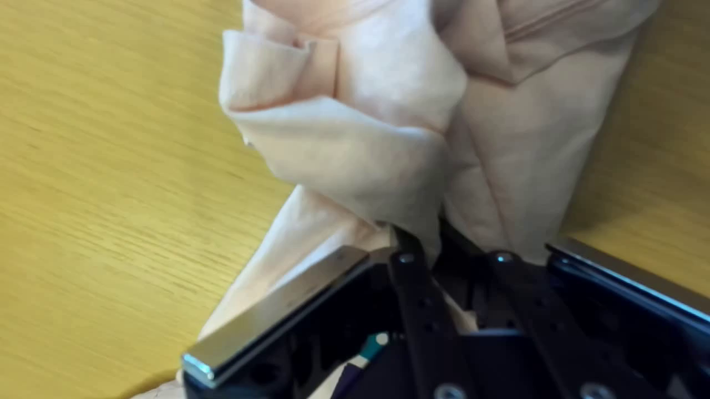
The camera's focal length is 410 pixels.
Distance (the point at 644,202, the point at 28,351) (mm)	302
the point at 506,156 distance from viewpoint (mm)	147
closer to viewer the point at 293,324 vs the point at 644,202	point at 293,324
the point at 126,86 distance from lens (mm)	175
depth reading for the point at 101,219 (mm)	191
